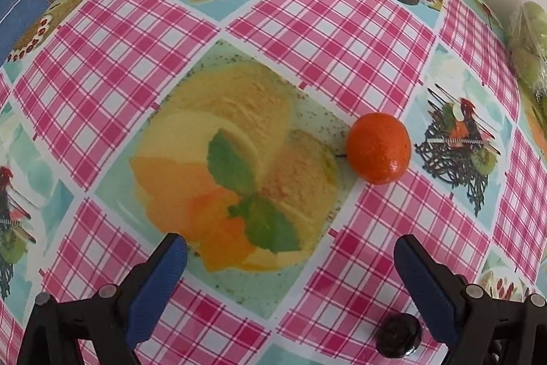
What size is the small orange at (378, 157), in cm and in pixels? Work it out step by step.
Real size ~ 3.5 cm
Opposite edges: (376, 112), (380, 184)
Size in pixels = sqrt((380 - 376)**2 + (184 - 112)**2) = 72 px
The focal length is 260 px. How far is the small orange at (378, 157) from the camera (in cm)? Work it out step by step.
Depth = focal length * real size / size in pixels = 260 * 3.5 / 72 = 12.6 cm
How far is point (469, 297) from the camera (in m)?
0.061
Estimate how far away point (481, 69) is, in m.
0.189
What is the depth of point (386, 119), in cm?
11.9
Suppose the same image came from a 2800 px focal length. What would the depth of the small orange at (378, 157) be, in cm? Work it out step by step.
Depth = focal length * real size / size in pixels = 2800 * 3.5 / 72 = 136.1 cm
